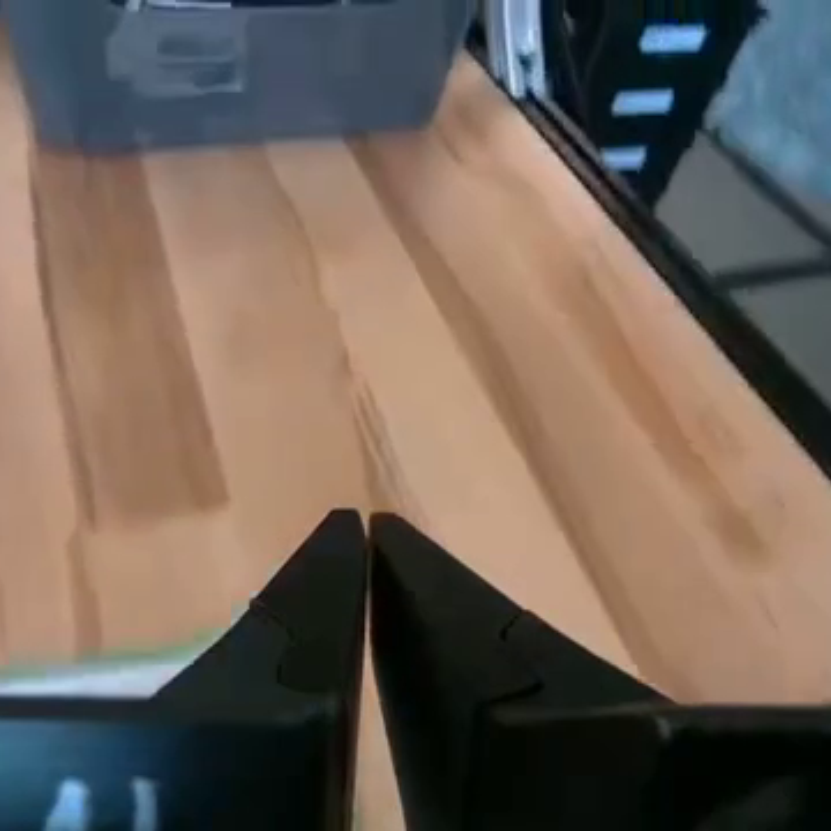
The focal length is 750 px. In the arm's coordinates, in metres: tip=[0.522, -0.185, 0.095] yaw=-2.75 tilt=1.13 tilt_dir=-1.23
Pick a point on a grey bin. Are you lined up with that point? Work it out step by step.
Grey bin: pixel (148, 77)
Going straight down, the gripper lands at: (326, 745)
Error right in the image ≈ -0.068 m
Error up in the image ≈ 0.226 m
Image right, in the arm's axes = (cos(yaw), sin(yaw)) = (cos(-2.75), sin(-2.75)) = (-0.924, -0.382)
Image up, in the arm's axes = (-sin(yaw), cos(yaw)) = (0.382, -0.924)
Move = error right × image right + error up × image up = -0.068 × (-0.924, -0.382) + 0.226 × (0.382, -0.924) = (0.149, -0.183) m
Goal = tip + move = (0.522, -0.185) + (0.149, -0.183) = (0.671, -0.368) m
Length of the move = √(0.149² + (-0.183)²) = 0.236 m
Lined up (within 0.02 m)? 0.236 ≥ 0.02, so no
